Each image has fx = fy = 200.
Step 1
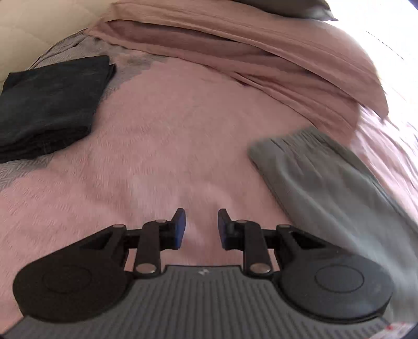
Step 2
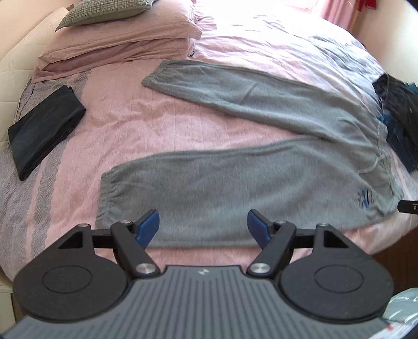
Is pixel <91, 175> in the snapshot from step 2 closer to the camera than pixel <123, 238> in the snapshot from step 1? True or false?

false

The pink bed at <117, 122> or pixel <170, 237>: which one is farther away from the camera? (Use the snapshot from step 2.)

pink bed at <117, 122>

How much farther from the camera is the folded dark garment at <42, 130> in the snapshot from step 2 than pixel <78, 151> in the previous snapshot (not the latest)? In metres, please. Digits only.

0.286

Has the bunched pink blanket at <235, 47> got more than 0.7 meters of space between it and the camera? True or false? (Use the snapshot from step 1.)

false

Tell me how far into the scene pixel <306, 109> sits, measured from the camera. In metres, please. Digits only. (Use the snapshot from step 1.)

0.272

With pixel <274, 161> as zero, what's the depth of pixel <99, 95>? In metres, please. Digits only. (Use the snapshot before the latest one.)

0.043

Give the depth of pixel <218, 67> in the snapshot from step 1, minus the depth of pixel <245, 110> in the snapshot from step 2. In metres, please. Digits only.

-0.198

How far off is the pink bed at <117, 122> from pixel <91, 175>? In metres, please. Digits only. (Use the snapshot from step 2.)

0.170

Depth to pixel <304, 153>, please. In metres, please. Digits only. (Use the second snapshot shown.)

0.438

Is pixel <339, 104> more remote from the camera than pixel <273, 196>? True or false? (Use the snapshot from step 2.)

true

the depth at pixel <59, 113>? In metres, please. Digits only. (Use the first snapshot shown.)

0.197

